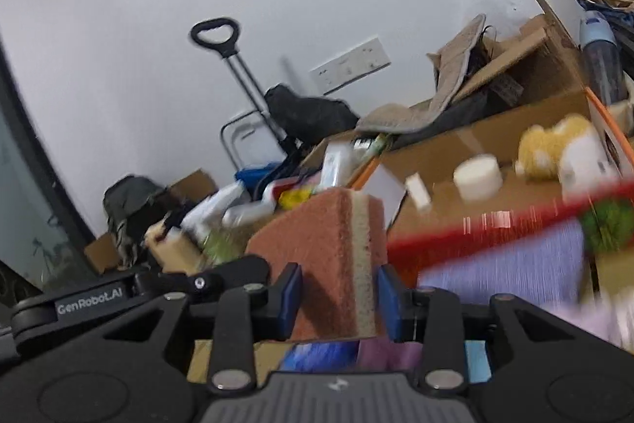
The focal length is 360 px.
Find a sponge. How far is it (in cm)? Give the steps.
Location: (334, 235)
Edges: (314, 196), (320, 339)
Apparent size = sqrt((320 - 314)^2 + (339 - 196)^2) = 143 px
Real size: about 6.0 cm
Depth = focal length * real size / apparent size = 360 * 6.0 / 143 = 15.1 cm
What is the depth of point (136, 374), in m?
0.05
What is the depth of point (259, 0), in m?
1.05
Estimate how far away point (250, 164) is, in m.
1.42
